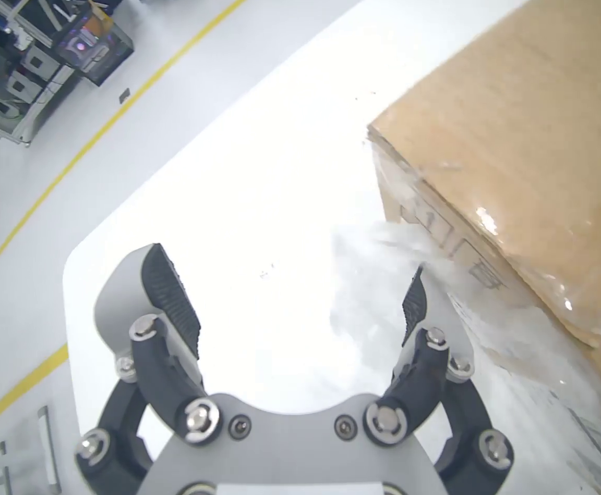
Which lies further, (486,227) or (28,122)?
(28,122)

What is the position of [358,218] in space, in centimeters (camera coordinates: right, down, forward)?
(6.4, -3.3, 27.9)

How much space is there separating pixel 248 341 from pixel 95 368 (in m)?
0.292

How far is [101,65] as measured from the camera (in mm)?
1950

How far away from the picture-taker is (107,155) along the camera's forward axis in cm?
168.1

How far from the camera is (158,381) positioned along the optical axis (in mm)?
66

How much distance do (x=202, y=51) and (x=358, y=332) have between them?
6.787 feet

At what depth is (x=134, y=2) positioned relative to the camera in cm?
234.5

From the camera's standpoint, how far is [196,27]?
5.650ft

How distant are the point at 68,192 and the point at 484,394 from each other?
2.524 metres

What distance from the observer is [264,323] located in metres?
0.288

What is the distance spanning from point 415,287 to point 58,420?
6.765 ft

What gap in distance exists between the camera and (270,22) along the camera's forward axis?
144.1 centimetres

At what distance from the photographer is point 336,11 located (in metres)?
1.281

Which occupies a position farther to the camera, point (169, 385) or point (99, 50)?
point (99, 50)

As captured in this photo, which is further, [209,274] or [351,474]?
[209,274]

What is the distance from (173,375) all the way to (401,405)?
2.46 inches

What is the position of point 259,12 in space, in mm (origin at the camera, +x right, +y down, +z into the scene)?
(-260, -1477, 1509)

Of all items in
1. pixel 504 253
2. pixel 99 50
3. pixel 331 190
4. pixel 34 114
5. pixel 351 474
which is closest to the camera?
pixel 351 474

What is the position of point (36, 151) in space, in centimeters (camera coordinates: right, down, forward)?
(-259.5, -94.9, 223.3)

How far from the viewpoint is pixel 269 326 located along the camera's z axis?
0.285 m

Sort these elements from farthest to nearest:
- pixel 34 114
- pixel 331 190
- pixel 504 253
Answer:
pixel 34 114
pixel 331 190
pixel 504 253

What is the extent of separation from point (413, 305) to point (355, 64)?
35.6 cm
